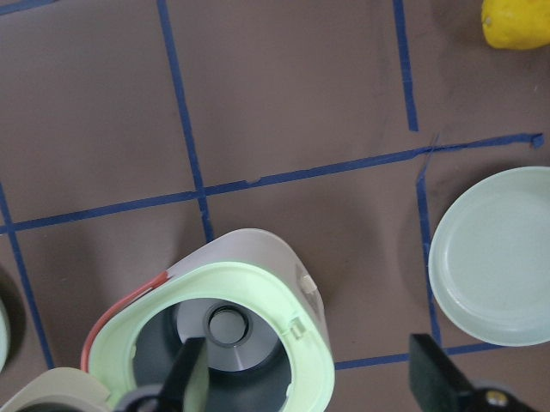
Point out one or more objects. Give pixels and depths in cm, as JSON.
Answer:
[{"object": "open pot", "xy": [225, 330], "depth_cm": 42.3}]

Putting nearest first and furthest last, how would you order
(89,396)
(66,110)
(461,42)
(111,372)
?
1. (89,396)
2. (111,372)
3. (461,42)
4. (66,110)

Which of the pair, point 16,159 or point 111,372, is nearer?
point 111,372

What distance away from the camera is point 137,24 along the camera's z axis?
0.421 m

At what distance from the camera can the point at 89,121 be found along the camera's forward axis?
0.440 meters

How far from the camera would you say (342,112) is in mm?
429

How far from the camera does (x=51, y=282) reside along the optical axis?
476 millimetres

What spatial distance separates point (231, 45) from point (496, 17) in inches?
10.05

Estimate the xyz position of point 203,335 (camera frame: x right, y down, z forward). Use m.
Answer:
(-0.083, 0.142, 0.427)

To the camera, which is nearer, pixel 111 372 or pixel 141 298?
pixel 141 298

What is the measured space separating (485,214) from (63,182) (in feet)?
1.555

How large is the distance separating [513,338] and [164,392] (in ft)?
1.513

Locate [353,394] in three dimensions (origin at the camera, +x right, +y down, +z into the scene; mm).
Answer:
(90, 234, 485)

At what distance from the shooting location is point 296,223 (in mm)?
452

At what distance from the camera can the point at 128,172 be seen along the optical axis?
0.449 meters

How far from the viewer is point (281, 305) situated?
0.297 m

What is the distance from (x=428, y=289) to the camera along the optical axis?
1.504 ft

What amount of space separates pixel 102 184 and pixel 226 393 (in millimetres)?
265
